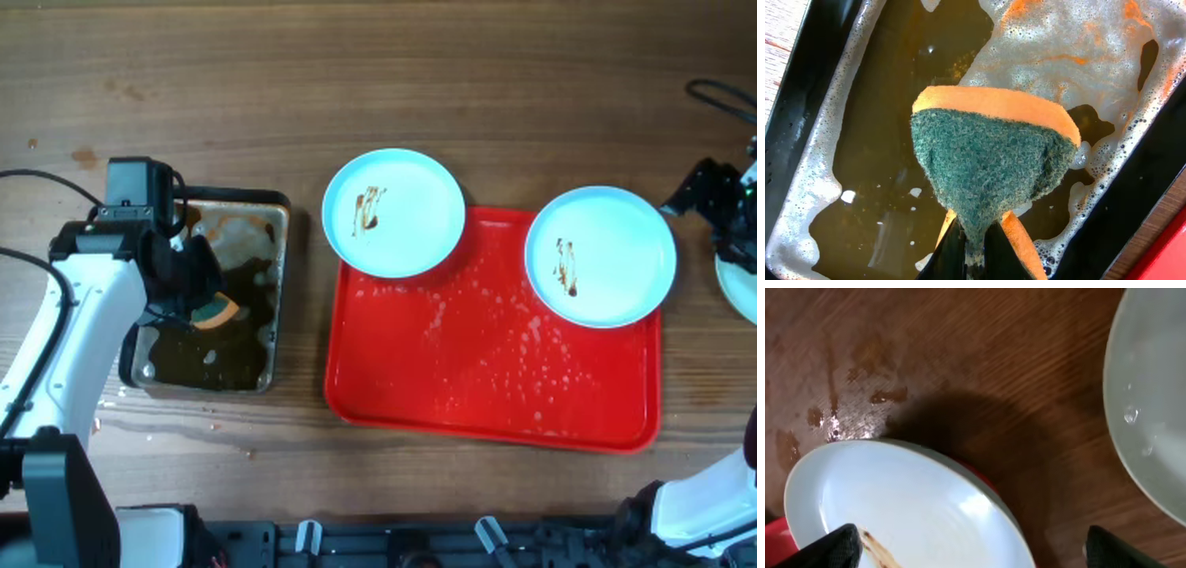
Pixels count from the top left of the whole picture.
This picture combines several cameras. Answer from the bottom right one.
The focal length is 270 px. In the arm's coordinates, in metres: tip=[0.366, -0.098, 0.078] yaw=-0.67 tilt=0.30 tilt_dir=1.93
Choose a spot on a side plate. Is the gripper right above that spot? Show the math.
Side plate: at (1184, 414)
Going straight down, the gripper lands at: (1008, 455)
Offset right in the picture ≈ 0.093 m
Offset up in the picture ≈ 0.034 m
Picture right, in the arm's axes = (cos(yaw), sin(yaw)) = (cos(-0.67), sin(-0.67)) = (0.784, -0.621)
Picture up, in the arm's axes = (-sin(yaw), cos(yaw)) = (0.621, 0.784)
Move = offset right · picture right + offset up · picture up = 0.093 · (0.784, -0.621) + 0.034 · (0.621, 0.784) = (0.094, -0.031) m
Goal = tip + move = (0.366, -0.098) + (0.094, -0.031) = (0.460, -0.129) m
Length of the move = √(0.094² + (-0.031)²) = 0.099 m
Lined up (within 0.02 m)? 0.099 ≥ 0.02, so no
